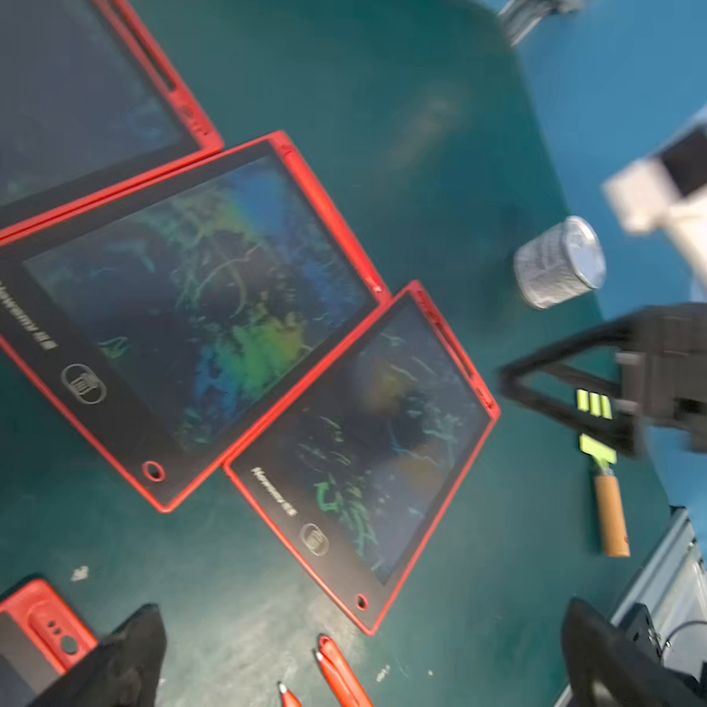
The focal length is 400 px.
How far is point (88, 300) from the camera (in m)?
0.202
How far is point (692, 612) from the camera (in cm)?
50.8
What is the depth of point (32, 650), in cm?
16.7
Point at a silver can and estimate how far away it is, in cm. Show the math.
Position in the image: (559, 264)
Edge pixels: (545, 231), (572, 299)
Size in pixels = √((572 − 545)² + (299 − 231)²) = 73 px
Physical size ≈ 7.1 cm
Distance = focal length × physical size ÷ size in pixels = 400 × 7.1 ÷ 73 = 38.9 cm
